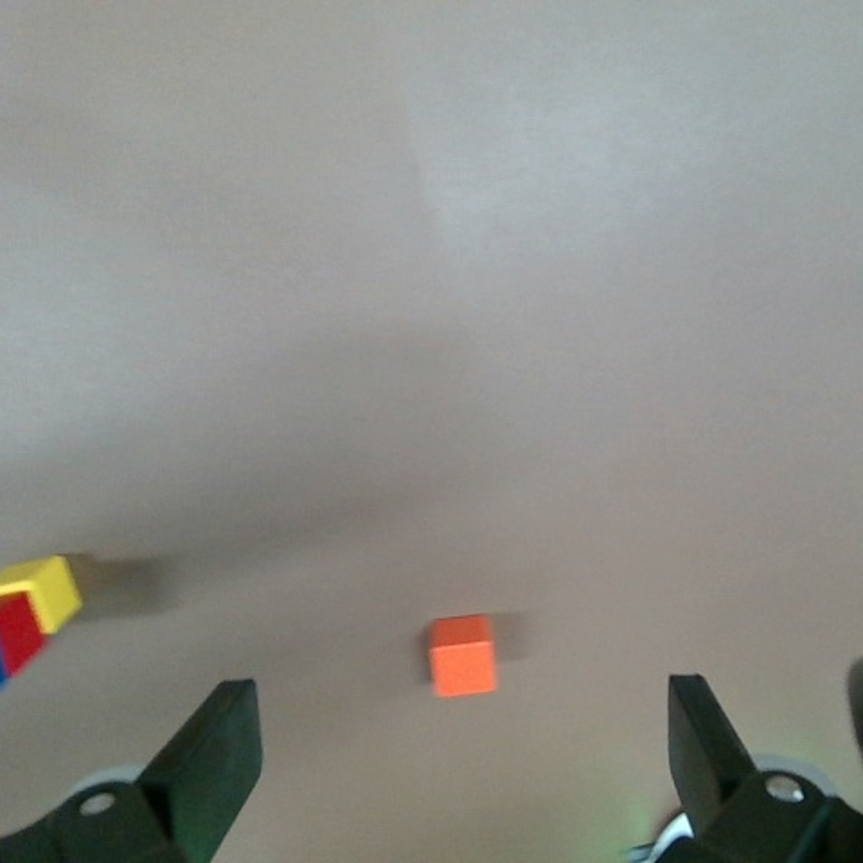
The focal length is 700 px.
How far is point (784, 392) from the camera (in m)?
0.618
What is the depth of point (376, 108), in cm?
53.0
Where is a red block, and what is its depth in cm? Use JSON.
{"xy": [8, 615], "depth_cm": 52.0}
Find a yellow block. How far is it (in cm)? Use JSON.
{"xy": [44, 579], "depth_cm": 56.0}
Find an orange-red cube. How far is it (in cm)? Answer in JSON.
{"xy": [462, 664], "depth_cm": 60.4}
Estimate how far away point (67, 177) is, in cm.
52.3
